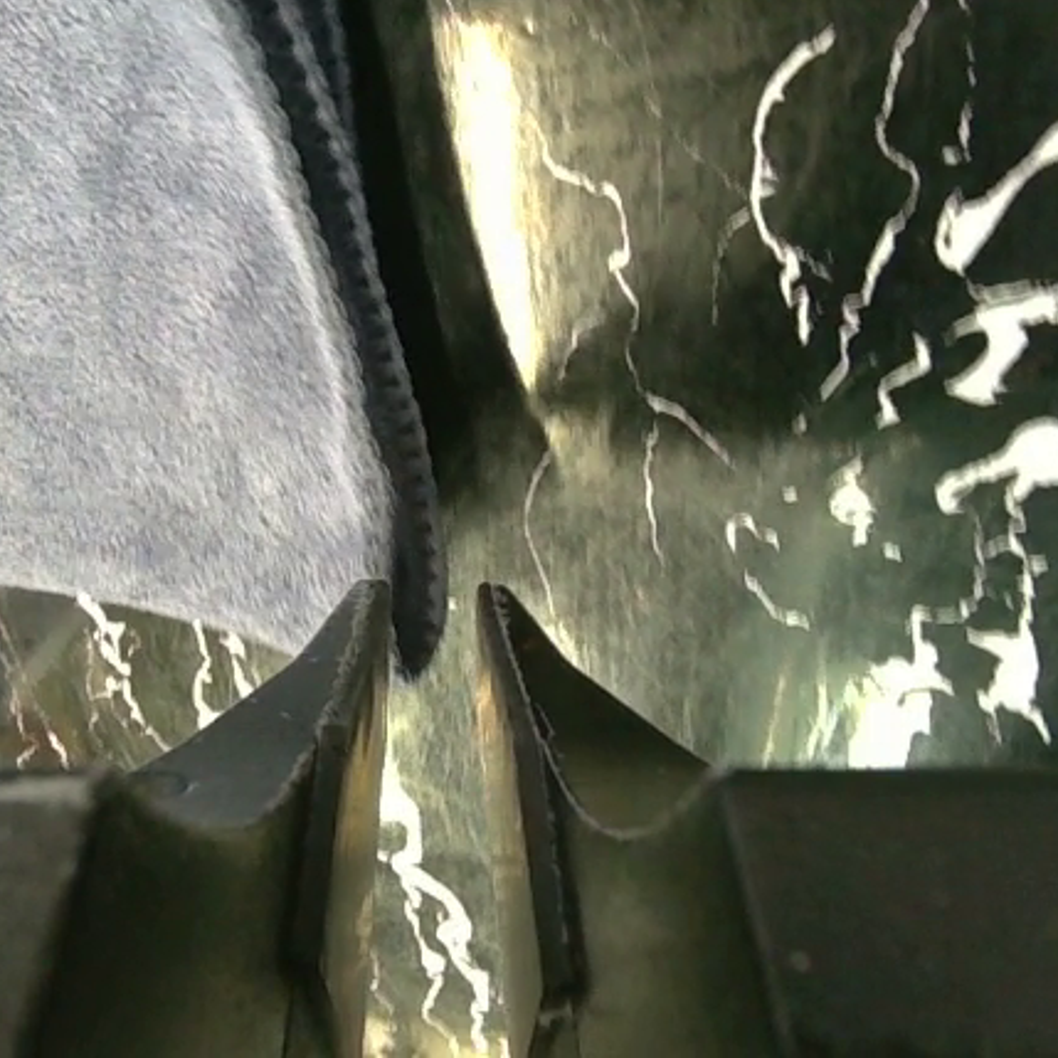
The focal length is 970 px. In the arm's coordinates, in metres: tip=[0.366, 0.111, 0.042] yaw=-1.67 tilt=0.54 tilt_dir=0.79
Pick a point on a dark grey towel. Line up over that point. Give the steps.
Dark grey towel: at (1, 311)
Where the gripper would land: (509, 496)
Gap right in the picture: about -0.113 m
Gap up in the picture: about 0.020 m
Picture right, in the arm's axes = (cos(yaw), sin(yaw)) = (cos(-1.67), sin(-1.67)) = (-0.099, -0.995)
Picture up, in the arm's axes = (-sin(yaw), cos(yaw)) = (0.995, -0.099)
Move = gap right * picture right + gap up * picture up = -0.113 * (-0.099, -0.995) + 0.020 * (0.995, -0.099) = (0.031, 0.110) m
Target = tip + move = (0.366, 0.111) + (0.031, 0.110) = (0.397, 0.221) m
Length of the move = sqrt(0.031^2 + 0.110^2) = 0.114 m
Lined up before the move (within 0.02 m)? 0.114 >= 0.02, so no
